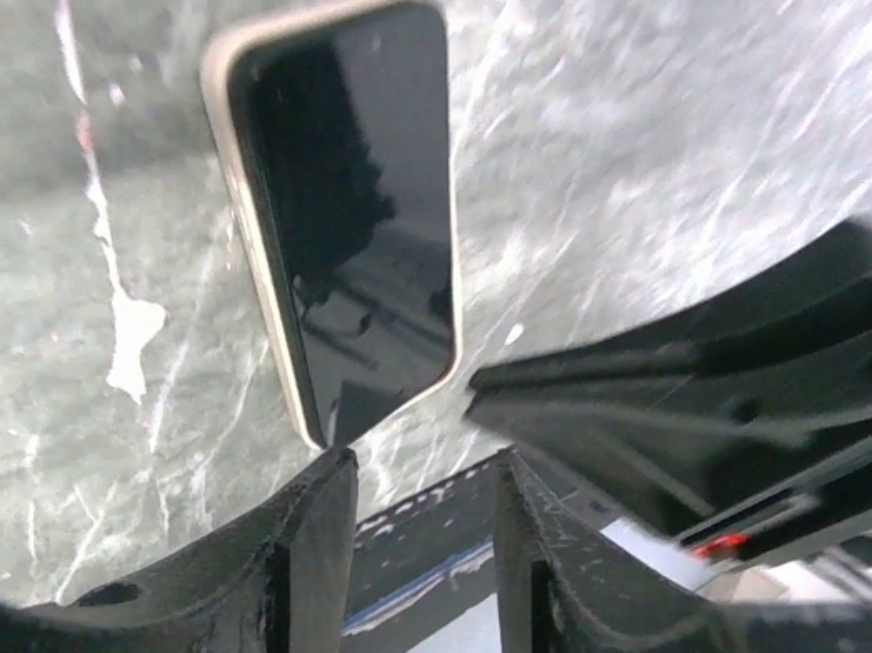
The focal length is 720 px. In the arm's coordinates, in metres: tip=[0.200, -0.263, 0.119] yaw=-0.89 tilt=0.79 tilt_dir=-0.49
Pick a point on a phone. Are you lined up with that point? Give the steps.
Phone: pixel (355, 205)
Spot straight below the gripper: (185, 279)
Offset right in the image ≈ 0.048 m
Offset up in the image ≈ 0.018 m
Image right, in the arm's axes = (cos(yaw), sin(yaw)) = (cos(-0.89), sin(-0.89)) = (0.629, -0.777)
Image up, in the arm's axes = (-sin(yaw), cos(yaw)) = (0.777, 0.629)
Move = offset right × image right + offset up × image up = 0.048 × (0.629, -0.777) + 0.018 × (0.777, 0.629) = (0.044, -0.026) m
Target = tip + move = (0.200, -0.263) + (0.044, -0.026) = (0.244, -0.289) m
Distance to move = √(0.044² + (-0.026)²) = 0.051 m
Lined up (within 0.02 m)? 0.051 ≥ 0.02, so no
